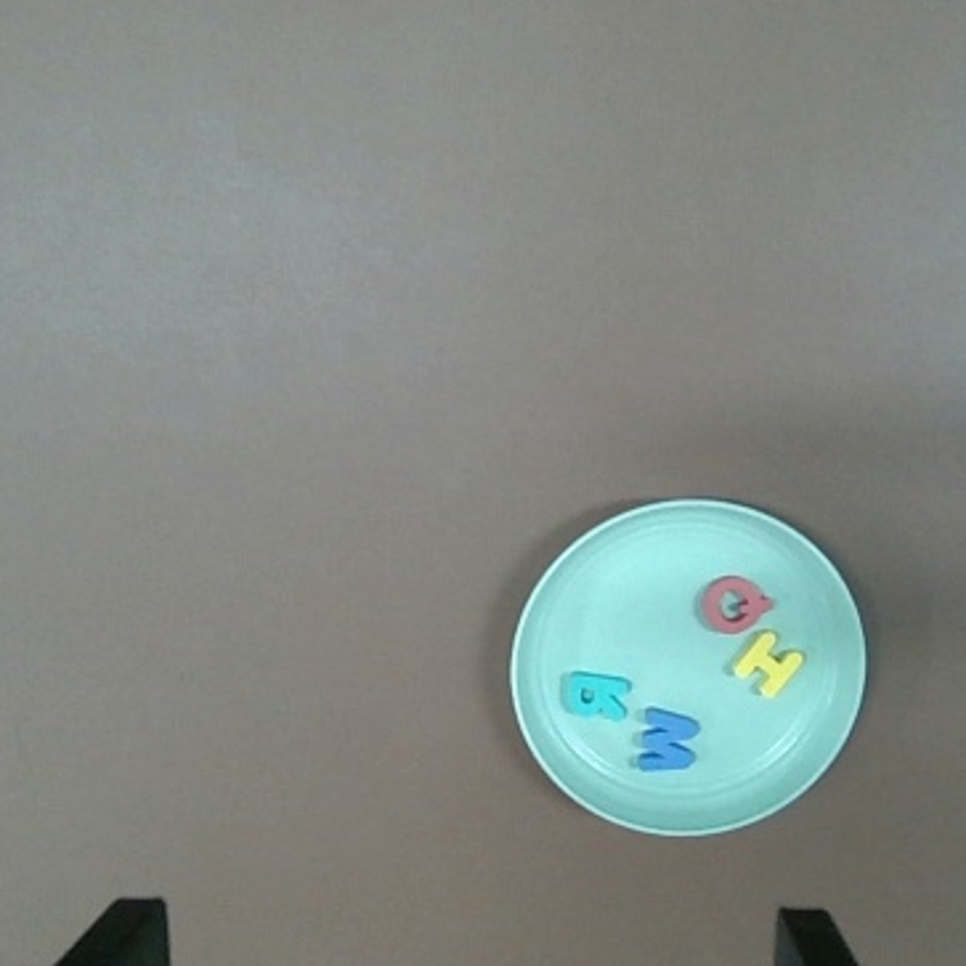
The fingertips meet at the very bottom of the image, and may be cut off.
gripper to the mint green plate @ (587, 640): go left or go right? right
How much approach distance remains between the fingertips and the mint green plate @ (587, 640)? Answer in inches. 17.2
